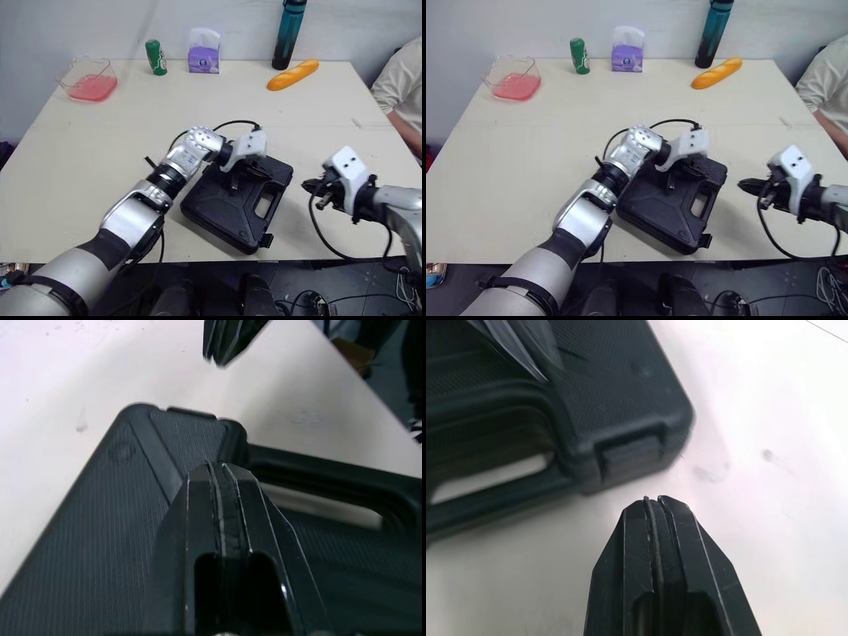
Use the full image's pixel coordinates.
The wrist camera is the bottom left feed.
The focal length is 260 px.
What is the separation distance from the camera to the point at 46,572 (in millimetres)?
99

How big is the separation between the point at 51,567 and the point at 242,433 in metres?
0.098

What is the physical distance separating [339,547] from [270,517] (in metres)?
0.045

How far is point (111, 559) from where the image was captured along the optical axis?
3.86 inches

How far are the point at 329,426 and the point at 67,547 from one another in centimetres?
19.2

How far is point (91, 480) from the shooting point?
0.116 m

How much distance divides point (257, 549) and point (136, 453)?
8.3 cm

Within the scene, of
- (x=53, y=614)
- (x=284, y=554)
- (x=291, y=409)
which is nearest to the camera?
(x=284, y=554)

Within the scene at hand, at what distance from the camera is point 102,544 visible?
10.1cm

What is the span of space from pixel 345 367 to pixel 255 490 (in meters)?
0.236

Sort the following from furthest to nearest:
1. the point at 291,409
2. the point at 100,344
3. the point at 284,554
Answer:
1. the point at 100,344
2. the point at 291,409
3. the point at 284,554

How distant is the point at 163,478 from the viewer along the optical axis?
0.111m

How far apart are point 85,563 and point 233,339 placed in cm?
12.0

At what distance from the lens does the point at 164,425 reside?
128mm

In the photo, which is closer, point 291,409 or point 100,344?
point 291,409

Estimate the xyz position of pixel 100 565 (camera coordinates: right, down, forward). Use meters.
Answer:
(-0.042, 0.034, 0.098)

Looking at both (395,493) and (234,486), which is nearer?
(234,486)

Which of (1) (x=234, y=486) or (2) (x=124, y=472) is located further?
(2) (x=124, y=472)

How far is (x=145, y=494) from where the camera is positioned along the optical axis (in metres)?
0.109

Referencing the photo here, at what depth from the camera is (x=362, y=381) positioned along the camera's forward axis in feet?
0.763

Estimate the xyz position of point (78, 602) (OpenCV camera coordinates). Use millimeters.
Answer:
(-48, 45, 92)

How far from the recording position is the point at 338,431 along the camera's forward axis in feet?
0.651

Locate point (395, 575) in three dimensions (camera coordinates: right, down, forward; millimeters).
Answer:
(64, 34, 88)
